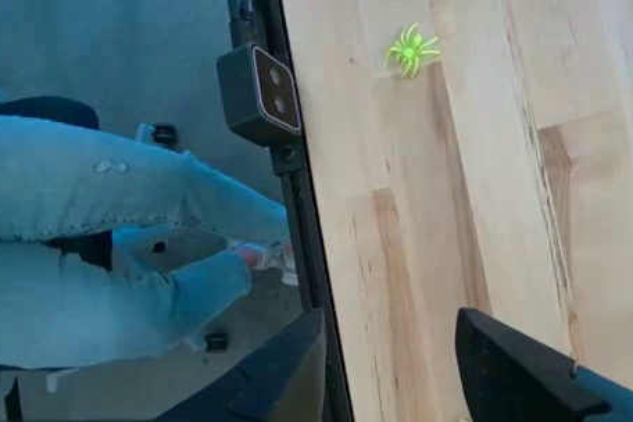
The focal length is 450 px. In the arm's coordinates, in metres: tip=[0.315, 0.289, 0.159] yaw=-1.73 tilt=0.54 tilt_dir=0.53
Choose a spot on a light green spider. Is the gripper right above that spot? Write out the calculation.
Light green spider: at (408, 47)
Going straight down, the gripper lands at: (474, 294)
Gap right in the image ≈ -0.038 m
Gap up in the image ≈ 0.152 m
Image right, in the arm's axes = (cos(yaw), sin(yaw)) = (cos(-1.73), sin(-1.73)) = (-0.159, -0.987)
Image up, in the arm's axes = (-sin(yaw), cos(yaw)) = (0.987, -0.159)
Move = gap right × image right + gap up × image up = -0.038 × (-0.159, -0.987) + 0.152 × (0.987, -0.159) = (0.156, 0.013) m
Target = tip + move = (0.315, 0.289) + (0.156, 0.013) = (0.471, 0.302) m
Distance to move = √(0.156² + 0.013²) = 0.157 m
Lined up (within 0.02 m)? 0.157 ≥ 0.02, so no
